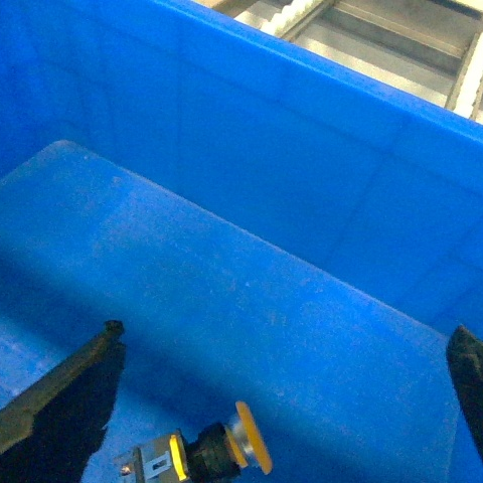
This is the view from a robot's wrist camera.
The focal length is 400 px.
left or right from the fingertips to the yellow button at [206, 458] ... left
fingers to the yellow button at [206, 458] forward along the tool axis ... 49 millimeters
